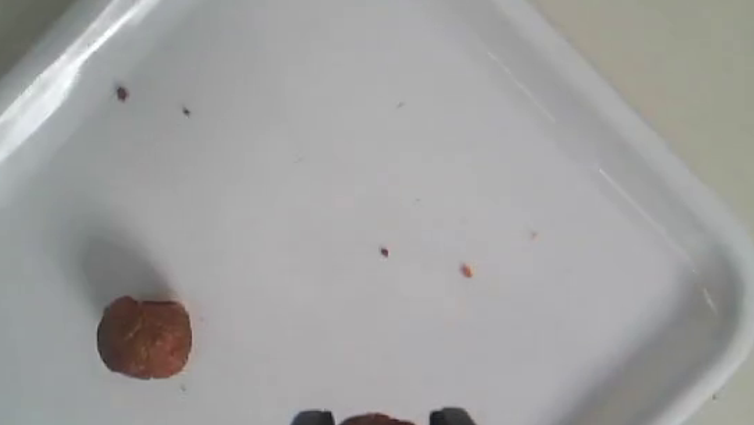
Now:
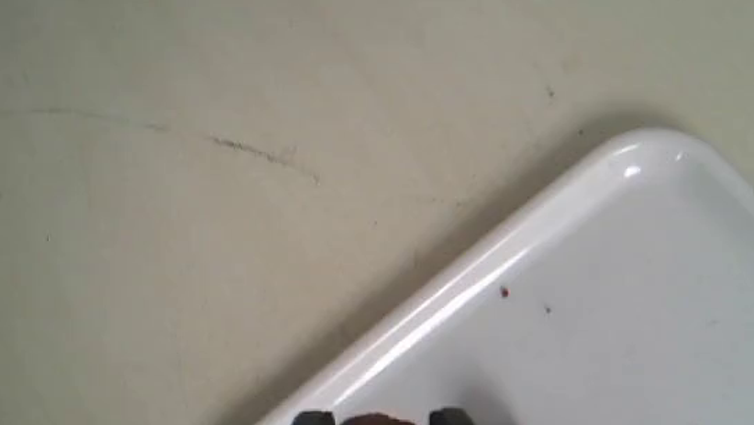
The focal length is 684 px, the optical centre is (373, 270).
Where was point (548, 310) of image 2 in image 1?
[186, 110]
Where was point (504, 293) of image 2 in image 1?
[120, 94]
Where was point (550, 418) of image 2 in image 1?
[206, 263]
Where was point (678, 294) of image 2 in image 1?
[353, 70]
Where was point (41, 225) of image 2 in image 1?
out of view
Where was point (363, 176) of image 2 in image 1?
out of view
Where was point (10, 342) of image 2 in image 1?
out of view
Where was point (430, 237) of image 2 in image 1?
out of view
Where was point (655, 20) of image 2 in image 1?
out of view
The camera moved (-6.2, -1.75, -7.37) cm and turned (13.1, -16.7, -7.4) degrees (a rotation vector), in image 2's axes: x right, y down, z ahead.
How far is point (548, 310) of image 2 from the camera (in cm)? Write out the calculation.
Match in image 1: (186, 110)
Lens distortion: small
Without the rotation = (186, 110) rotated by (-13.1, 16.7, 7.4) degrees = (403, 264)
Shift in x = 403 - 548 = -145 px
Pixels from centre = 403 - 373 = 30 px
Depth = (focal length * move right - pixels from centre * move ahead) / shift = (684 * (-6.2) - 30 * (-7.37)) / (-145) = (-4240.8 - (-221.1)) / (-145) = -4019.7 / (-145) = 27.7 cm
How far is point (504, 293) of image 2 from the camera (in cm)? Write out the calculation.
Match in image 1: (120, 94)
Lens distortion: small
Without the rotation = (120, 94) rotated by (-13.1, 16.7, 7.4) degrees = (347, 244)
Shift in x = 347 - 504 = -157 px
Pixels from centre = 347 - 373 = -26 px
Depth = (focal length * move right - pixels from centre * move ahead) / shift = (684 * (-6.2) - (-26) * (-7.37)) / (-157) = (-4240.8 - 191.62) / (-157) = -4432.42 / (-157) = 28.2 cm
